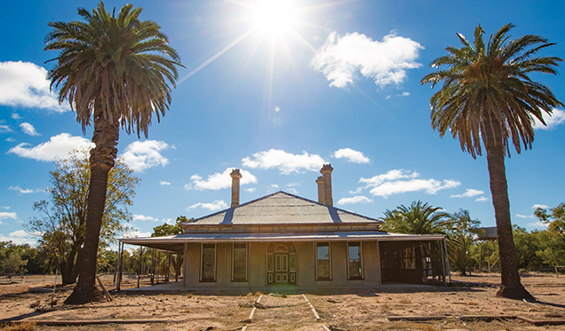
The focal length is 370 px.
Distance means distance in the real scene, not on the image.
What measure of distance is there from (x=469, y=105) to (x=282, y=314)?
11.2m

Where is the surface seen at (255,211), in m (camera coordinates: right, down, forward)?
(-1.67, 2.86, 22.57)

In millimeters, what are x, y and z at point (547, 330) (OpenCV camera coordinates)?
(5452, 3405, 7579)

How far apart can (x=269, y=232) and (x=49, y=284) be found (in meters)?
18.6

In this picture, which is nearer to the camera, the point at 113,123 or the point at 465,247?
the point at 113,123

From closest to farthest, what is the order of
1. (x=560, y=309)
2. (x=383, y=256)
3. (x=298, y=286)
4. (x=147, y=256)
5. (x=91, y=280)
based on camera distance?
(x=560, y=309) → (x=91, y=280) → (x=298, y=286) → (x=383, y=256) → (x=147, y=256)

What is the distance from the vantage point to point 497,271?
42.7 metres

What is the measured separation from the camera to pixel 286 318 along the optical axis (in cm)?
945

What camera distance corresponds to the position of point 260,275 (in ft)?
64.0

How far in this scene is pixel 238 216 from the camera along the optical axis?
2192 centimetres

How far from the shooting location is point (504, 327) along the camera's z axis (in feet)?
25.7

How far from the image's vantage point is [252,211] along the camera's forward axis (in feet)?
74.1

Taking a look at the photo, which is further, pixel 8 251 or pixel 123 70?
pixel 8 251

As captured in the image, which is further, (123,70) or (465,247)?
(465,247)

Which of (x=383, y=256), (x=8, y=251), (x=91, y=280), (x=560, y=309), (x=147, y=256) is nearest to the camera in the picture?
(x=560, y=309)

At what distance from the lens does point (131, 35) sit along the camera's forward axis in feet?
47.4

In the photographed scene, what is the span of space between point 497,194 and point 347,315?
28.8 ft

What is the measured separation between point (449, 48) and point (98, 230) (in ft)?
52.3

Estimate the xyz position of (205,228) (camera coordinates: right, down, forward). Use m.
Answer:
(-4.35, 3.58, 20.74)

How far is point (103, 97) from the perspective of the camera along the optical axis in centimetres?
1395

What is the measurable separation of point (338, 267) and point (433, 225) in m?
11.7

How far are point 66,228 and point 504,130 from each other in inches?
1036

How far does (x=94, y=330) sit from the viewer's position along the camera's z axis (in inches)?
313
